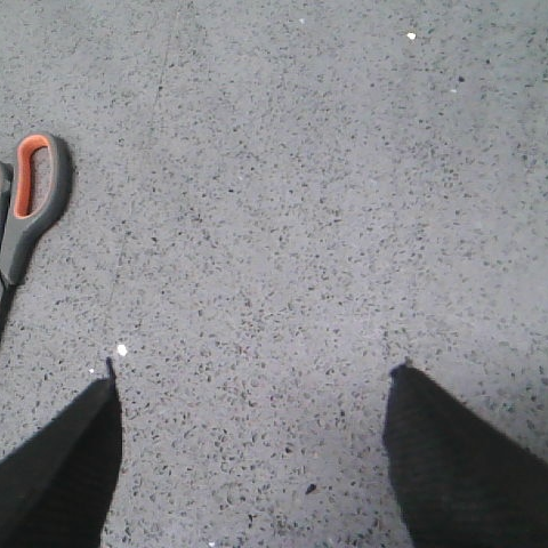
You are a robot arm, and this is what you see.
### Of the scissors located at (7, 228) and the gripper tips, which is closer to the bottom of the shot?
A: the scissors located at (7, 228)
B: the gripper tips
B

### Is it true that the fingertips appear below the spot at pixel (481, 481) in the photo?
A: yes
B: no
B

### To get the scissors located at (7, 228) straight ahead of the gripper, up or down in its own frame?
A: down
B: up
A

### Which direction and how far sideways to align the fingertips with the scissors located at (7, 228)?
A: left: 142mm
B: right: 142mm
A

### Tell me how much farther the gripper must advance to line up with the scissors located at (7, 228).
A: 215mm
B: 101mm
A

